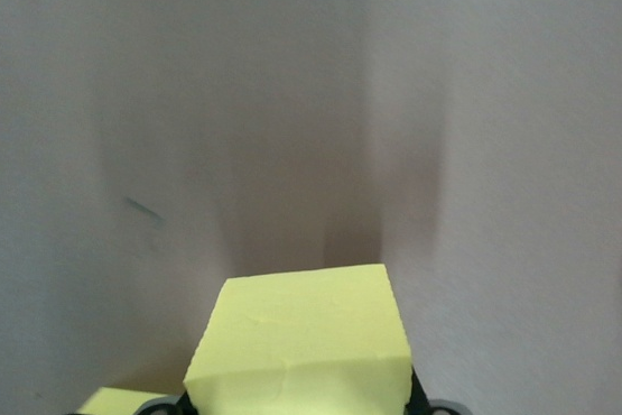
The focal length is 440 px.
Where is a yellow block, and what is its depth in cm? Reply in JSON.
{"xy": [302, 367], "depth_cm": 11.4}
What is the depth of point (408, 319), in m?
0.199
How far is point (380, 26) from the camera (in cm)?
17.1
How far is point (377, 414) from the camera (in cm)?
12.0
